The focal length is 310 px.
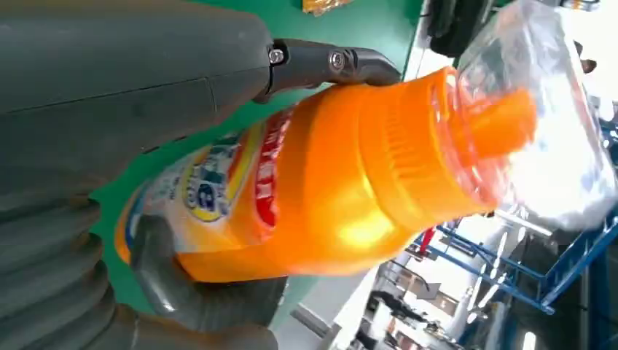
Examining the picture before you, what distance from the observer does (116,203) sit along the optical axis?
28.1cm

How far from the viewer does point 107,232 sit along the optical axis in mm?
283

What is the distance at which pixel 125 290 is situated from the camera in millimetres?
324
